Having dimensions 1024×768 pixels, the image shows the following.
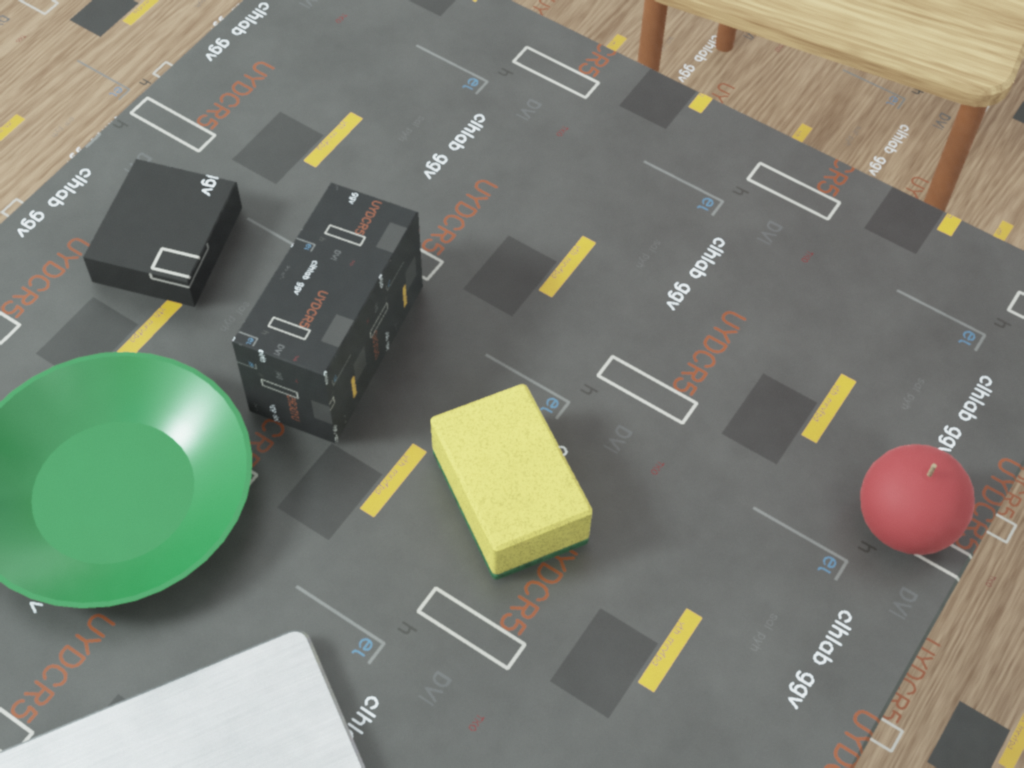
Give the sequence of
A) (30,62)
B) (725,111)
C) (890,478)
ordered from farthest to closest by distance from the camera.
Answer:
(30,62) → (725,111) → (890,478)

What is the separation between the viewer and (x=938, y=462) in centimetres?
82.0

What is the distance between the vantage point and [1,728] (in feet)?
2.594

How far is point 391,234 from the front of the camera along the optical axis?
872mm

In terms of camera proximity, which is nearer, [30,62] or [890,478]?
[890,478]

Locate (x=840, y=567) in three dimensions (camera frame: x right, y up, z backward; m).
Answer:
(0.183, -0.102, -0.847)

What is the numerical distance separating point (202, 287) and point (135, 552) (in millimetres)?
182

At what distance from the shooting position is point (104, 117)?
221.7 centimetres

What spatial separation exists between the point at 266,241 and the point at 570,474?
0.877 feet

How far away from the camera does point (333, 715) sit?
78.5 cm

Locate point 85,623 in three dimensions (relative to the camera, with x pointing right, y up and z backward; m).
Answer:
(-0.230, -0.129, -0.822)

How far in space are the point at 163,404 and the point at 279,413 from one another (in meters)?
0.068

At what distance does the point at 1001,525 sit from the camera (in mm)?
1883

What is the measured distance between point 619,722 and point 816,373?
0.252 m

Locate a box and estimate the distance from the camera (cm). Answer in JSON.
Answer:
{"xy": [163, 232], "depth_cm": 93.0}

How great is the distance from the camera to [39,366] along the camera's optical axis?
909 mm

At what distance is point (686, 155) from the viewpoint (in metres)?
1.005
